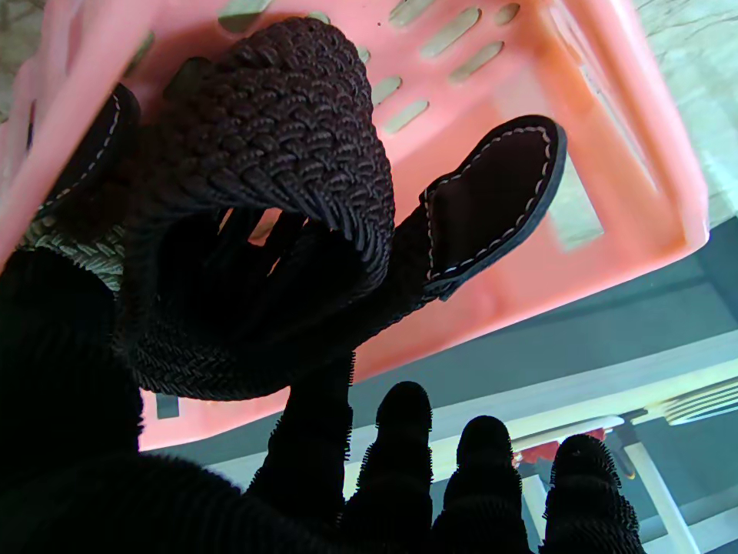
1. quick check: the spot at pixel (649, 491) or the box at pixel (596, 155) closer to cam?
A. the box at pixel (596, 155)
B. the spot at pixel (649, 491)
A. the box at pixel (596, 155)
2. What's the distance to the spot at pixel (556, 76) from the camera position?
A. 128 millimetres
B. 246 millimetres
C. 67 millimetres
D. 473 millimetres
A. 128 millimetres
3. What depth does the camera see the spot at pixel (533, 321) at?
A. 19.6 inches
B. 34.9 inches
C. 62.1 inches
A. 19.6 inches
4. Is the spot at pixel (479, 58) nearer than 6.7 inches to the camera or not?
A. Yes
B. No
A. Yes
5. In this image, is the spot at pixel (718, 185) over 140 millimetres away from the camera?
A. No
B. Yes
B. Yes
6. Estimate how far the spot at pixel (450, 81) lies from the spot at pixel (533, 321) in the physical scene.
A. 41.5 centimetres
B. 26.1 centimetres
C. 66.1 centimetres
A. 41.5 centimetres
